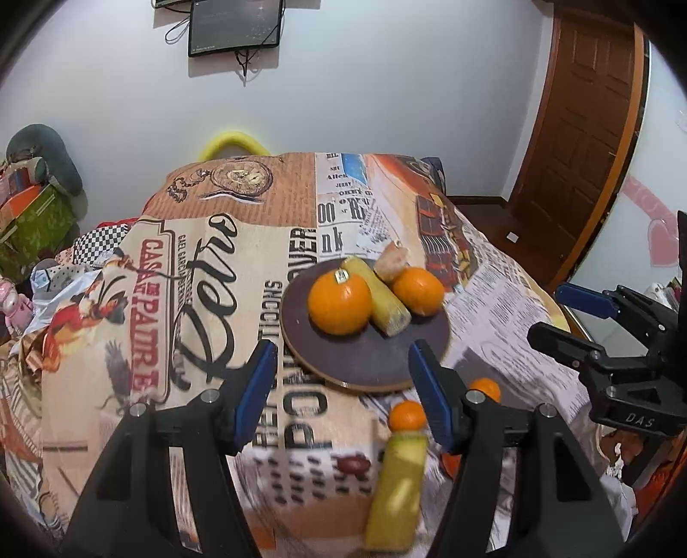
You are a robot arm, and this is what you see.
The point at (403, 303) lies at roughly 288 millimetres from the camera.
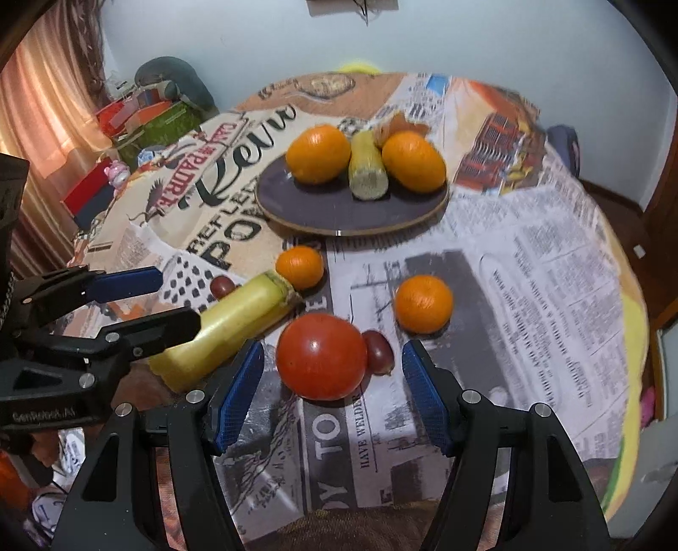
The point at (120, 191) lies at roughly 341 millimetres from the camera.
